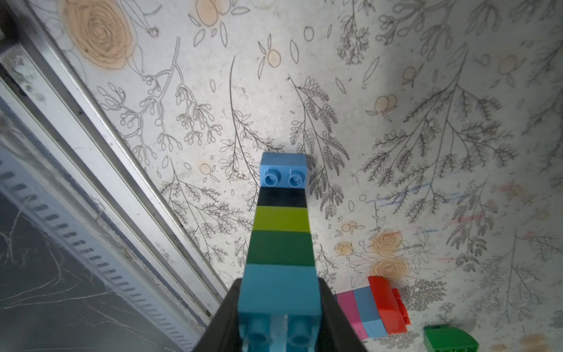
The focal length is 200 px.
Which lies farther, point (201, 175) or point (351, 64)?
point (201, 175)

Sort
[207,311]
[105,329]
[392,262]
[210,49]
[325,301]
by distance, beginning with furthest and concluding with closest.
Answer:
[105,329]
[207,311]
[392,262]
[210,49]
[325,301]

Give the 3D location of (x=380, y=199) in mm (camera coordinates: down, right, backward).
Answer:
(18, 84, -163)

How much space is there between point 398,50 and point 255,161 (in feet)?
0.36

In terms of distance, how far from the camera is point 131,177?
0.16 meters

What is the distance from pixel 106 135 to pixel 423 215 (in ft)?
0.85

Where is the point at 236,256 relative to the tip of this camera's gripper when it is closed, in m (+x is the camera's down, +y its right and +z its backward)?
(0.027, -0.044, -0.109)

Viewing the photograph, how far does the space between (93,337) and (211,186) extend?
347 millimetres

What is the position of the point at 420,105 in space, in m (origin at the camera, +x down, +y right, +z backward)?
(-0.042, 0.092, -0.127)

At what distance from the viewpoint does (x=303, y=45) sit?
0.11 metres

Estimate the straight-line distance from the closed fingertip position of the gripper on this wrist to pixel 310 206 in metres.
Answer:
0.08

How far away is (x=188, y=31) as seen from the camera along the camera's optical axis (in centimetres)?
11.3

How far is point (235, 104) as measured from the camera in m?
0.13

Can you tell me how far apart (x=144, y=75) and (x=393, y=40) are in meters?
0.15

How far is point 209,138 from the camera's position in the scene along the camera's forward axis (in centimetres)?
14.4

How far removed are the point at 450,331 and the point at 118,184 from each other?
39.2 centimetres

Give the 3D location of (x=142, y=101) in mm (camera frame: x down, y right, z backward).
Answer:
(-47, -92, -133)

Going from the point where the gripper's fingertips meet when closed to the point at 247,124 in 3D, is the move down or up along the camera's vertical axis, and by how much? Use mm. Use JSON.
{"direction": "up", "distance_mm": 84}

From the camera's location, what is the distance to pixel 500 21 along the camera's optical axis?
10.5 cm

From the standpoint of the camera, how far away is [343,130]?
13.7 centimetres

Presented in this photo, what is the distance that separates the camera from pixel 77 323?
281mm

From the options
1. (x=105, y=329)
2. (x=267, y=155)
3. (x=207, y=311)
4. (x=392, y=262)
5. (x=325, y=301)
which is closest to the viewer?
(x=325, y=301)

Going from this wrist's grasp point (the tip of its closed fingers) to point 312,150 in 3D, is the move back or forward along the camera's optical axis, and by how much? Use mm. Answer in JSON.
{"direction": "forward", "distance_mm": 50}

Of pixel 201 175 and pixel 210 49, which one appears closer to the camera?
pixel 210 49

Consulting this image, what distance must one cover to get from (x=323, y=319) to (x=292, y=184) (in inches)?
2.90

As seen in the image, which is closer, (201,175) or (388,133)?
(388,133)

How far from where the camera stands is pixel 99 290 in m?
0.24
